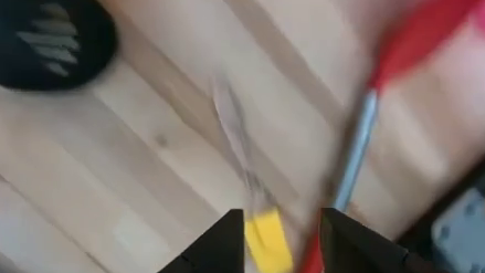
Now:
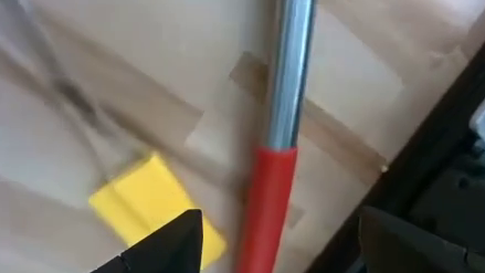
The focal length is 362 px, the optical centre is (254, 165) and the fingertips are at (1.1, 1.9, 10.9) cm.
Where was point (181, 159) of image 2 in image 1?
[284, 215]
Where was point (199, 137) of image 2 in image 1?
[294, 206]
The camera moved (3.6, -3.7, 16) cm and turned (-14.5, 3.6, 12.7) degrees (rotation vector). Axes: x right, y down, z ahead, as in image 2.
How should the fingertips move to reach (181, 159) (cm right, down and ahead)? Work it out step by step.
Same point in image 1: (284, 215)
Lens distortion: small
Corrected for the turn = (284, 215) rotated by (14.5, -3.6, -12.7) degrees = (261, 118)
Shift in x = 261 - 181 = 80 px
Pixels from centre = 261 - 254 = 7 px
Depth = (focal length * move right - pixels from centre * move ahead) / shift = (362 * 3.6 - 7 * 16) / 80 = (1303.2 - 112) / 80 = 1191.2 / 80 = 14.9 cm
Right of the camera = (x - centre x) * depth / focal length = (181 - 254) * 14.9 / 362 = -3.0 cm
Down from the camera = (y - centre y) * depth / focal length = (159 - 165) * 14.9 / 362 = -0.2 cm
Offset = (right, down, depth) - fingertips = (-3.0, -0.2, 14.9) - (1.1, 1.9, 10.9) = (-4.1, -2.1, 4.0) cm
If I closed now, would that point be between the fingertips? no
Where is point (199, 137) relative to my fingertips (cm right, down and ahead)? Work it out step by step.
Same point in image 1: (294, 206)
Lens distortion: small
Corrected for the turn = (294, 206) rotated by (14.5, -3.6, -12.7) degrees = (269, 107)
Shift in x = 269 - 199 = 70 px
Pixels from centre = 269 - 254 = 15 px
Depth = (focal length * move right - pixels from centre * move ahead) / shift = (362 * 3.6 - 15 * 16) / 70 = (1303.2 - 240) / 70 = 1063.2 / 70 = 15.2 cm
Right of the camera = (x - centre x) * depth / focal length = (199 - 254) * 15.2 / 362 = -2.3 cm
Down from the camera = (y - centre y) * depth / focal length = (137 - 165) * 15.2 / 362 = -1.2 cm
Offset = (right, down, depth) - fingertips = (-2.3, -1.2, 15.2) - (1.1, 1.9, 10.9) = (-3.4, -3.1, 4.3) cm
If I closed now, would that point be between the fingertips? no
